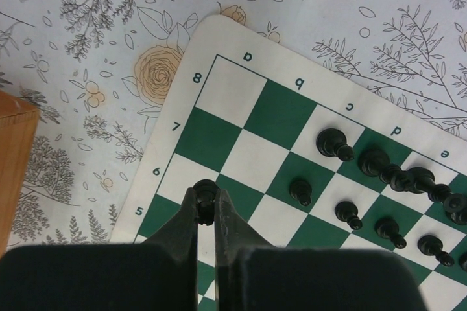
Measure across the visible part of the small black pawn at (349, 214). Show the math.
Real span ≈ 2.2 cm
Opposite edges: (336, 204), (362, 223)
Span in the image = √((362 - 336)² + (223 - 204)²) = 32 px
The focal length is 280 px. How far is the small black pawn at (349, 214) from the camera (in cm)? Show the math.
Distance from the camera = focal length · real span / span in the image = 280 · 2.2 / 32 = 19.2 cm
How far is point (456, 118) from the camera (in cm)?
18.3
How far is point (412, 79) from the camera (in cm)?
17.7
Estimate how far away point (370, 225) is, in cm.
21.0
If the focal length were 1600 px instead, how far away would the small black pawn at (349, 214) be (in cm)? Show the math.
Distance from the camera = focal length · real span / span in the image = 1600 · 2.2 / 32 = 110.0 cm
